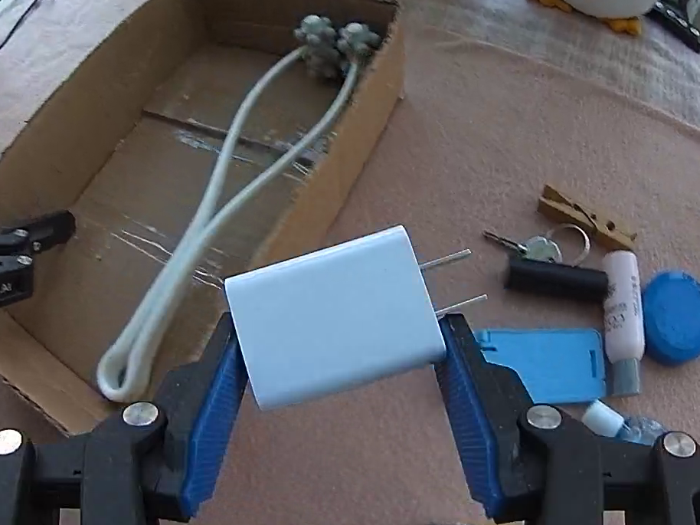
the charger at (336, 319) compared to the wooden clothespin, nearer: The charger.
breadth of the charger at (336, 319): 4 centimeters.
